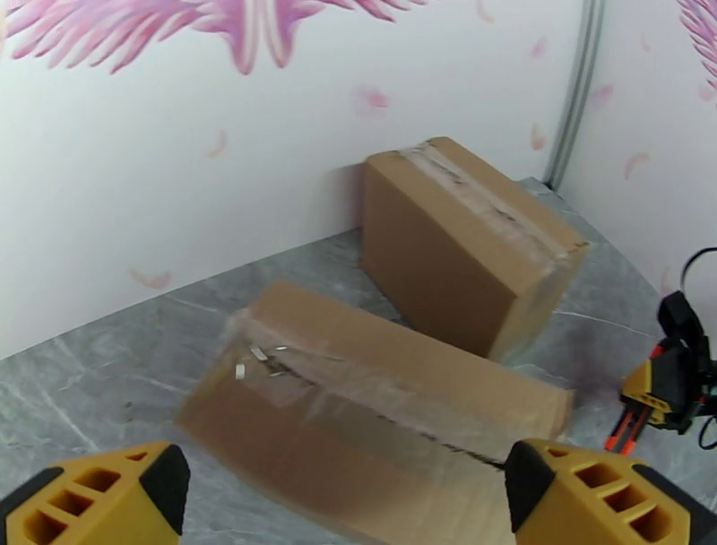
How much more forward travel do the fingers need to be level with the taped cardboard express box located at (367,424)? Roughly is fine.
Around 9 cm.
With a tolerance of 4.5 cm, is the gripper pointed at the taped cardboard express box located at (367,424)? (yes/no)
No.
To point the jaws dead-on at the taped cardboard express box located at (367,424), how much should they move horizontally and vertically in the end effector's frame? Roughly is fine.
Right: 1 cm, then down: 8 cm.
